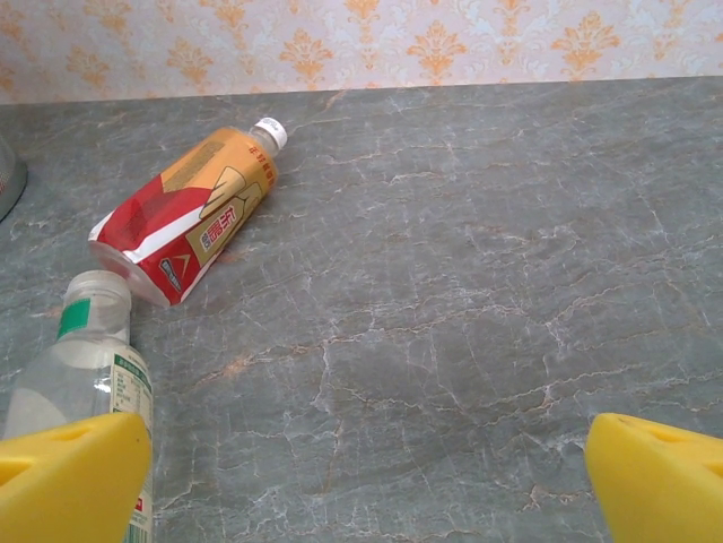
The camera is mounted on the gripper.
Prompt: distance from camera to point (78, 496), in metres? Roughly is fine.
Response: That's 0.07 metres.

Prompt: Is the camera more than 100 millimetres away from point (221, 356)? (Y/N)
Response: Y.

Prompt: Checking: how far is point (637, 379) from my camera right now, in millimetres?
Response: Its depth is about 253 millimetres.

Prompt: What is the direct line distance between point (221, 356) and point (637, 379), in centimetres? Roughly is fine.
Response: 26 centimetres

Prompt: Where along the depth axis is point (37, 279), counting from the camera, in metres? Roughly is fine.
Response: It's 0.37 metres away.

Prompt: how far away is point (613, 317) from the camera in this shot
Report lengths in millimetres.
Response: 280 millimetres or so.

